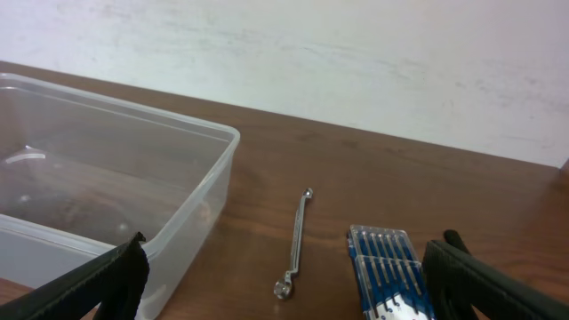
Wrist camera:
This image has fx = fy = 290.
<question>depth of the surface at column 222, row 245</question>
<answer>30.6 cm</answer>
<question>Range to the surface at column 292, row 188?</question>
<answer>40.8 cm</answer>
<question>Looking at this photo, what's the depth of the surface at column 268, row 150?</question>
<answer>48.7 cm</answer>
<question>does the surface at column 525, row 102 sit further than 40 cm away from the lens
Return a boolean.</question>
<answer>true</answer>
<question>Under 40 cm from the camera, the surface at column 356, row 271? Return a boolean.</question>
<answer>true</answer>
